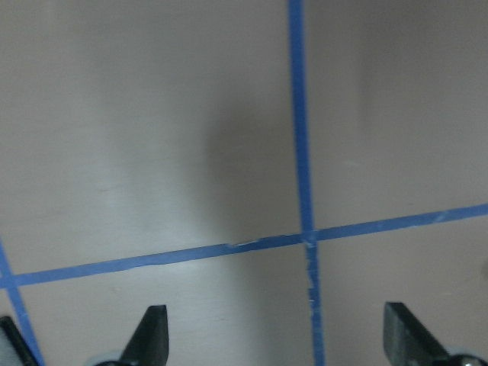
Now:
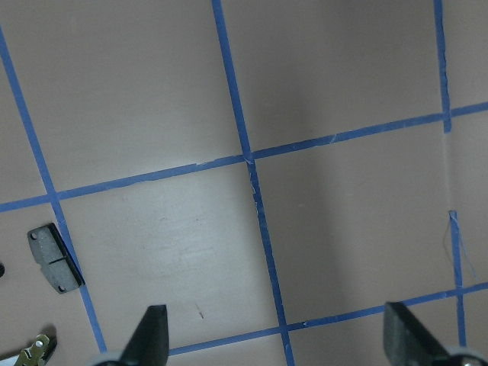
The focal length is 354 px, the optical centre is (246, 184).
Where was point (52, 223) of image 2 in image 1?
[6, 317]
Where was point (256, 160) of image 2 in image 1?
[320, 242]
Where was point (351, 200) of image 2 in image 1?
[450, 301]
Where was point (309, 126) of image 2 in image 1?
[408, 197]
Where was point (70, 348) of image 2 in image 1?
out of view
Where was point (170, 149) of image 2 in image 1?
[189, 221]
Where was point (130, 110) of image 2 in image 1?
[129, 160]
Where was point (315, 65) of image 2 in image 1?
[431, 107]
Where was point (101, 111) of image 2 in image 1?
[82, 160]
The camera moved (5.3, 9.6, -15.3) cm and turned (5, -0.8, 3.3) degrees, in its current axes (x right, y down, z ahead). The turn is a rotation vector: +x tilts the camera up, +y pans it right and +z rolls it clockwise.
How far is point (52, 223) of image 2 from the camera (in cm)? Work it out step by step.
Same point in image 1: (6, 317)
Lens distortion: small
Without the rotation = (6, 317) rotated by (-5, 0.8, -3.3) degrees = (13, 366)
Shift in y = 366 − 223 = 143 px
Pixels from centre = 366 − 184 = 182 px
Depth = (focal length × move down − pixels from centre × move ahead) / shift = (354 × 9.6 − 182 × (-15.3)) / 143 = (3398.4 − (-2784.6)) / 143 = 6183 / 143 = 43.2 cm
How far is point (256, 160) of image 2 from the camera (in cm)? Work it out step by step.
Same point in image 1: (320, 242)
Lens distortion: small
Without the rotation = (320, 242) rotated by (-5, 0.8, -3.3) degrees = (331, 270)
Shift in y = 270 − 160 = 110 px
Pixels from centre = 270 − 184 = 86 px
Depth = (focal length × move down − pixels from centre × move ahead) / shift = (354 × 9.6 − 86 × (-15.3)) / 110 = (3398.4 − (-1315.8)) / 110 = 4714.2 / 110 = 42.9 cm
